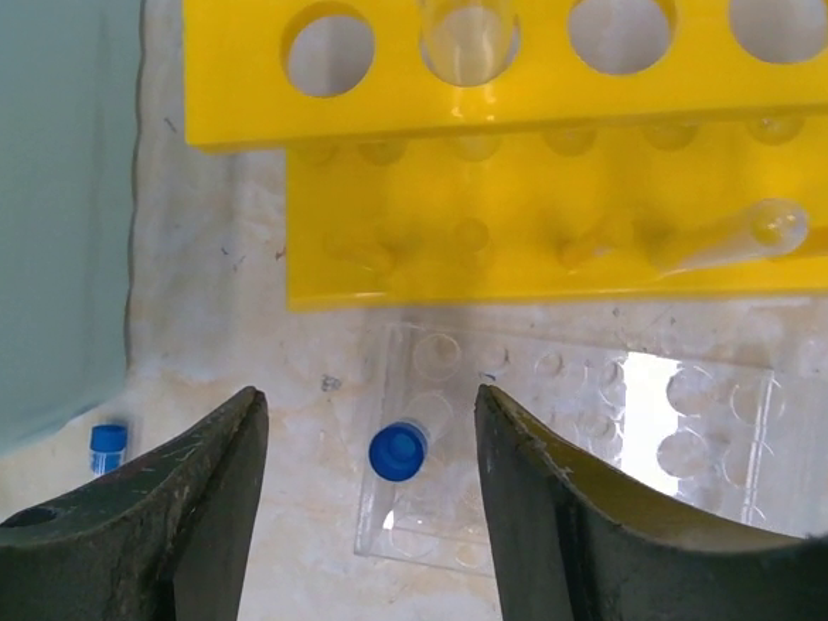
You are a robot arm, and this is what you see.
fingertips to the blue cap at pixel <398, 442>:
14 millimetres
